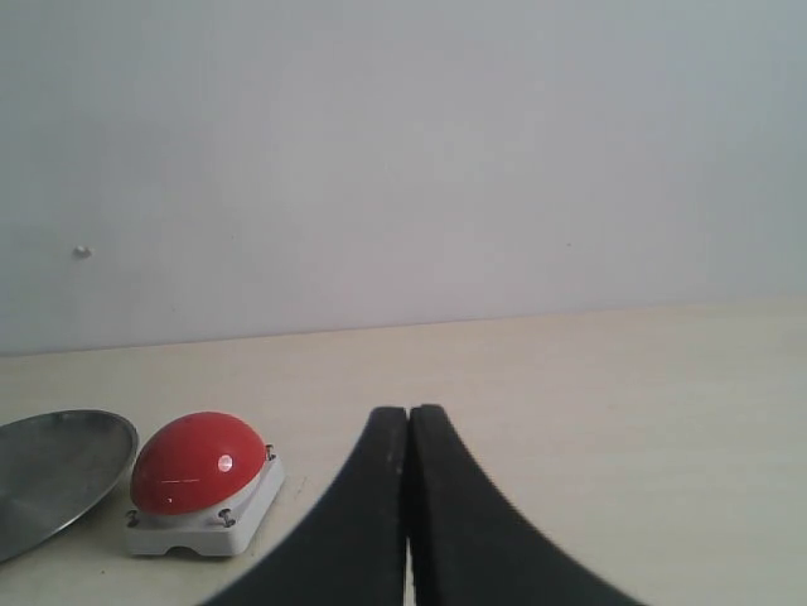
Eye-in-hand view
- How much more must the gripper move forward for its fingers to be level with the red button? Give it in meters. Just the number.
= 0.246
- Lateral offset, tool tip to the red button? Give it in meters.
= 0.129 to the left
